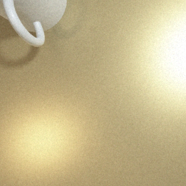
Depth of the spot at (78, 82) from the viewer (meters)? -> Roughly 0.291 m
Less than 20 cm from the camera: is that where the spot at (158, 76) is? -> No
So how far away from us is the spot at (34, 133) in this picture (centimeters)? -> Roughly 30.3 cm
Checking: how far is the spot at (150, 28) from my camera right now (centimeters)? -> Roughly 27.3 cm
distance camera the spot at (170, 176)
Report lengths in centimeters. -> Roughly 26.0 cm
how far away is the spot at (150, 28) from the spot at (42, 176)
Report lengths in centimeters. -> Roughly 26.7 cm
